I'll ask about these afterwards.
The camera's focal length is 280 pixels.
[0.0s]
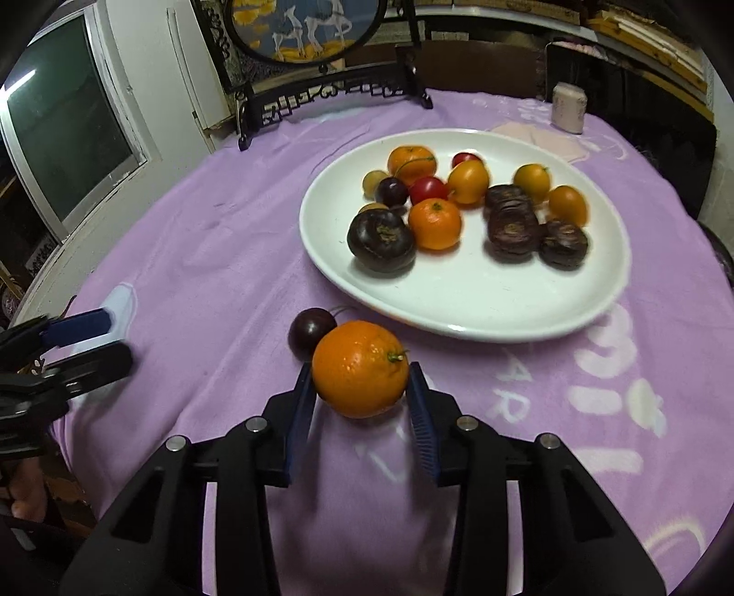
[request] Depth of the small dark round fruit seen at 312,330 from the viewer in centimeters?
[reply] Looking through the camera, the small dark round fruit seen at 312,330 is about 14.2 cm away.
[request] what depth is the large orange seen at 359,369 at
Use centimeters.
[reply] The depth of the large orange seen at 359,369 is 10.1 cm.
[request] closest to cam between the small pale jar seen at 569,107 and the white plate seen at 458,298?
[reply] Of the two, the small pale jar seen at 569,107 and the white plate seen at 458,298, the one nearest the camera is the white plate.
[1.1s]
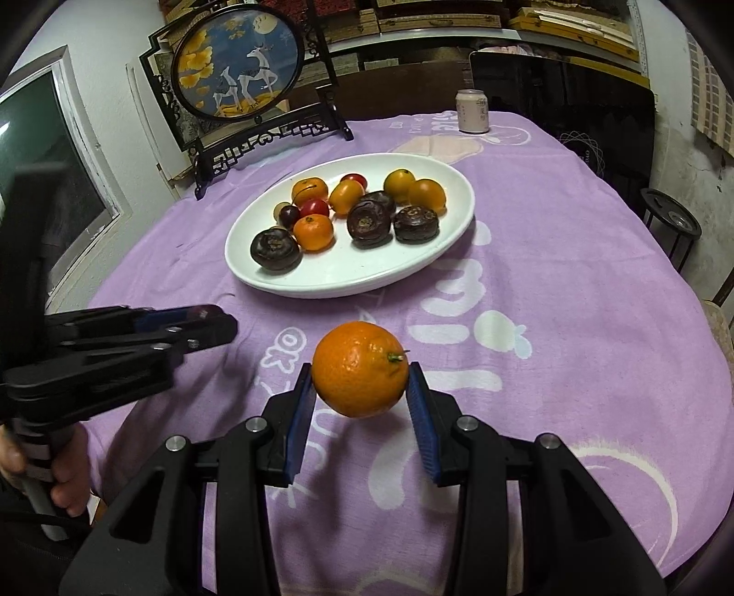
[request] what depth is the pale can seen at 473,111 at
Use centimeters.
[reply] The scene depth at the pale can seen at 473,111 is 42.4 cm.
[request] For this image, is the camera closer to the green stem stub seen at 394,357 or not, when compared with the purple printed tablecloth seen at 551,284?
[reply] yes
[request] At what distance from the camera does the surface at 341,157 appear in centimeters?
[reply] The surface at 341,157 sits 47.5 cm from the camera.
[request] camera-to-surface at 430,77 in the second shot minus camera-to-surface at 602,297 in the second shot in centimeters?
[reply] The extra depth of the surface at 430,77 in the second shot over the surface at 602,297 in the second shot is 74.4 cm.
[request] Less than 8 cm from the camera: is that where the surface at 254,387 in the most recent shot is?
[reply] no
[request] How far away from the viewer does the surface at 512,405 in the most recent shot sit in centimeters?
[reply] The camera is separated from the surface at 512,405 in the most recent shot by 13.4 cm.
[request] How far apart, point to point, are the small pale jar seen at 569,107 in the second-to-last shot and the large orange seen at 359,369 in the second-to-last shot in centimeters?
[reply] The straight-line distance between the small pale jar seen at 569,107 in the second-to-last shot and the large orange seen at 359,369 in the second-to-last shot is 53.2 cm.
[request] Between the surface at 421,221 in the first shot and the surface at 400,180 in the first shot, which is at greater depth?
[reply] Comparing the surface at 400,180 in the first shot and the surface at 421,221 in the first shot, the more distant object is the surface at 400,180 in the first shot.
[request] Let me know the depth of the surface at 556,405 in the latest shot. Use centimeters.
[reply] The distance between the lens and the surface at 556,405 in the latest shot is 12.5 cm.
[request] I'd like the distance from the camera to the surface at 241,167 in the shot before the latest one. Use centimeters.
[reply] Along the camera's viewing axis, the surface at 241,167 in the shot before the latest one is 38.8 cm out.
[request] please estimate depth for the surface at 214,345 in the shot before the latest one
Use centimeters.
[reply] The distance between the lens and the surface at 214,345 in the shot before the latest one is 17.6 cm.
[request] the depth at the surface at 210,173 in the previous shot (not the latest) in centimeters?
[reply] The surface at 210,173 in the previous shot (not the latest) lies at roughly 41.2 cm from the camera.
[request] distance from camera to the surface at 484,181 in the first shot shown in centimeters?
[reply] Relative to the camera, the surface at 484,181 in the first shot shown sits at a depth of 19.5 cm.
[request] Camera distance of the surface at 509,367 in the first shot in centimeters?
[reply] The range from the camera to the surface at 509,367 in the first shot is 13.5 cm.
